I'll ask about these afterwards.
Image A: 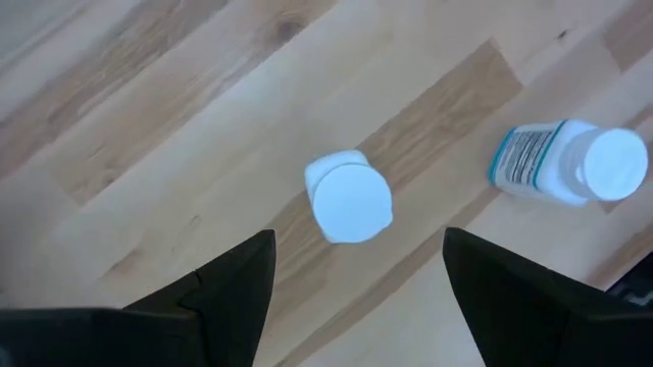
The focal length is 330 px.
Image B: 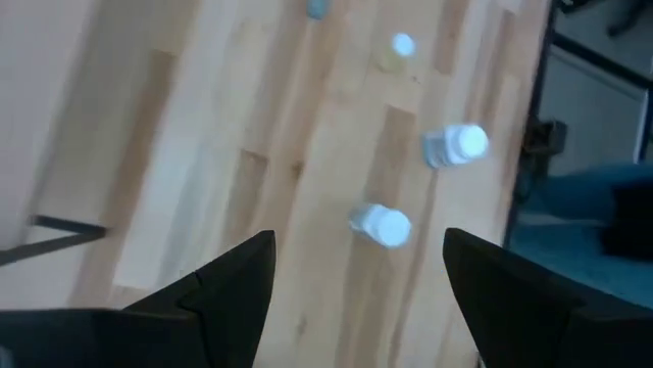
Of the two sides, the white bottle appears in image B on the right.
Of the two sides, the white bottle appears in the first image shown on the right.
